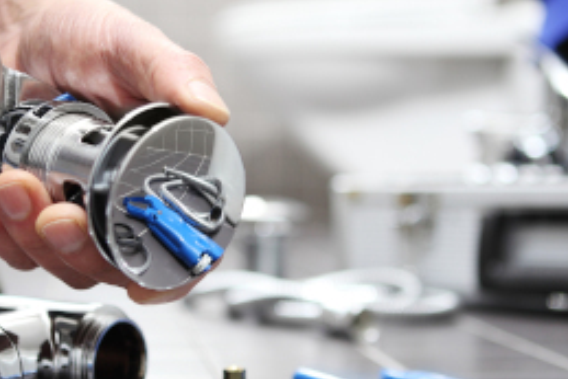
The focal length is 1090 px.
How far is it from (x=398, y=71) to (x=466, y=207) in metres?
0.99

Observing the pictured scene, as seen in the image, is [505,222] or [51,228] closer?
[51,228]

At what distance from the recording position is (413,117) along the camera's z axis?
7.12ft

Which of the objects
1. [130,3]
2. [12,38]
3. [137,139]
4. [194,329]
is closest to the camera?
[137,139]

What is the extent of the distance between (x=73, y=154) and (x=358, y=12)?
1.65 m

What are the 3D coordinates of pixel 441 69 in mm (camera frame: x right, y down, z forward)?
(307, -235, 2146)

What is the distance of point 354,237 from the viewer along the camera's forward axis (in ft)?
4.22

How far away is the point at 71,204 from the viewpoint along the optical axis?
495 mm

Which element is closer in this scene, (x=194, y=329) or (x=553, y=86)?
(x=194, y=329)

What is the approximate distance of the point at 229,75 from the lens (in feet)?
9.26

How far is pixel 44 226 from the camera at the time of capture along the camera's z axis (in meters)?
0.49

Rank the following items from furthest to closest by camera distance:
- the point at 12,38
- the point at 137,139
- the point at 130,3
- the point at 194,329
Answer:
the point at 130,3 > the point at 194,329 > the point at 12,38 > the point at 137,139

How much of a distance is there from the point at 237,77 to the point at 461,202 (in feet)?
5.61

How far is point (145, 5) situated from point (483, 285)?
186 cm

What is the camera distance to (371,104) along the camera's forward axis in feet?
7.14

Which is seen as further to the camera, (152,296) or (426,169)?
(426,169)

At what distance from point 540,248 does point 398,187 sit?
191 mm

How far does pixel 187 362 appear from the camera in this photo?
0.80 metres

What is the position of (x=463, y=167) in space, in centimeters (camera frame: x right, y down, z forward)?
(36, -4, 220)

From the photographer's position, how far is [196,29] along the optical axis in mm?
2836

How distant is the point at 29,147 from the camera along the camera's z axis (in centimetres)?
50

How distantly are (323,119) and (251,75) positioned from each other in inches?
6.9

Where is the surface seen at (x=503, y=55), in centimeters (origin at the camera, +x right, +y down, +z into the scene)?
(42, -26, 213)
